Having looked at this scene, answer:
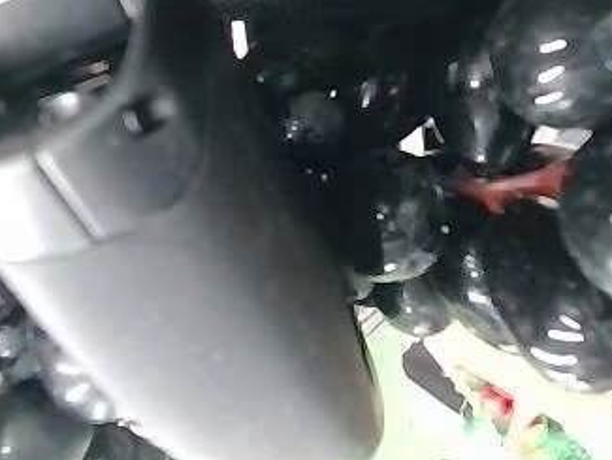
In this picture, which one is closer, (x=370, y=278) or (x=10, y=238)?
(x=10, y=238)

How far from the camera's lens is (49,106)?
0.06 m

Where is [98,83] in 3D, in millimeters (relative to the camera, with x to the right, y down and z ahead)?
(-22, -16, 59)

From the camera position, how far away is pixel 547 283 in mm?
86

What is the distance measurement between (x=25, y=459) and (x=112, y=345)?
3.6 centimetres

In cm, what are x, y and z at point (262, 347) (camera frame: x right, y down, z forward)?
(-0.6, 1.6, 8.1)

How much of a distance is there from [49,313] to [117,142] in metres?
0.03

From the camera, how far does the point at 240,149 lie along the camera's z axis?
68 mm

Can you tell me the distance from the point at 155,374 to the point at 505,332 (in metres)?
0.06

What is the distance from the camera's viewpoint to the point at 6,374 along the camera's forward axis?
0.09 metres

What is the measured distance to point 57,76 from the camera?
59 millimetres

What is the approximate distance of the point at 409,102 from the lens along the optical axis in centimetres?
9.4

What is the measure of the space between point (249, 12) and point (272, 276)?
40 millimetres

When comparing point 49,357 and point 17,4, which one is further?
point 49,357

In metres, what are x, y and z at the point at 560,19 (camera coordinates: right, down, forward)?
(0.032, -0.027, 0.071)

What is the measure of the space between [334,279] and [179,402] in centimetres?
2.9

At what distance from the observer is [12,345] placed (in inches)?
3.58

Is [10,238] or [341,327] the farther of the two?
[341,327]

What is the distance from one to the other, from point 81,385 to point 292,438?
0.04m

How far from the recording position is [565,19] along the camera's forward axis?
71 millimetres

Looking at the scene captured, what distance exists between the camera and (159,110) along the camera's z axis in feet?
0.19
